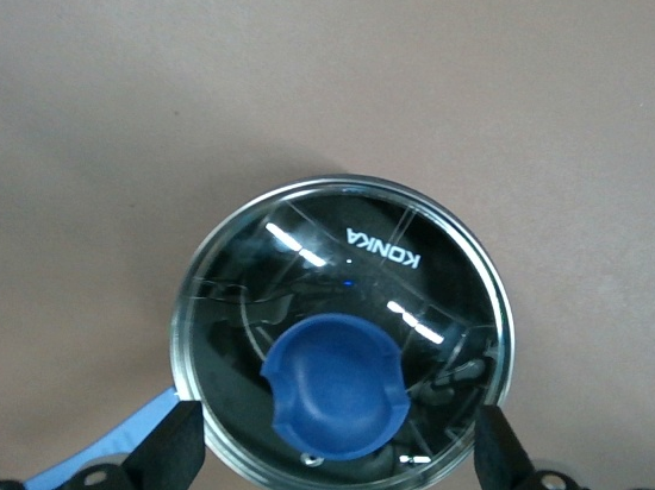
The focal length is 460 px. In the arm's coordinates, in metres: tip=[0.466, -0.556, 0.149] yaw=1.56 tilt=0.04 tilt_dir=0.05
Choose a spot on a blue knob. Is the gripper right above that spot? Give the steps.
Blue knob: at (338, 383)
Where the gripper would land: (343, 404)
Offset right in the image ≈ -0.002 m
Offset up in the image ≈ 0.009 m
Image right, in the arm's axes = (cos(yaw), sin(yaw)) = (cos(1.56), sin(1.56)) = (0.011, 1.000)
Image up, in the arm's axes = (-sin(yaw), cos(yaw)) = (-1.000, 0.011)
Move = offset right · image right + offset up · image up = -0.002 · (0.011, 1.000) + 0.009 · (-1.000, 0.011) = (-0.009, -0.002) m
Goal = tip + move = (0.466, -0.556) + (-0.009, -0.002) = (0.457, -0.558) m
Distance to move = √((-0.009)² + (-0.002)²) = 0.009 m
Lined up (within 0.02 m)? 0.009 < 0.02, so yes
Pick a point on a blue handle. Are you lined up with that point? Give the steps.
Blue handle: at (104, 450)
Where the gripper would land: (343, 404)
Offset right in the image ≈ -0.128 m
Offset up in the image ≈ -0.044 m
Image right, in the arm's axes = (cos(yaw), sin(yaw)) = (cos(1.56), sin(1.56)) = (0.011, 1.000)
Image up, in the arm's axes = (-sin(yaw), cos(yaw)) = (-1.000, 0.011)
Move = offset right · image right + offset up · image up = -0.128 · (0.011, 1.000) + (-0.044) · (-1.000, 0.011) = (0.043, -0.128) m
Goal = tip + move = (0.466, -0.556) + (0.043, -0.128) = (0.509, -0.684) m
Distance to move = √(0.043² + (-0.128)²) = 0.135 m
Lined up (within 0.02 m)? 0.135 ≥ 0.02, so no
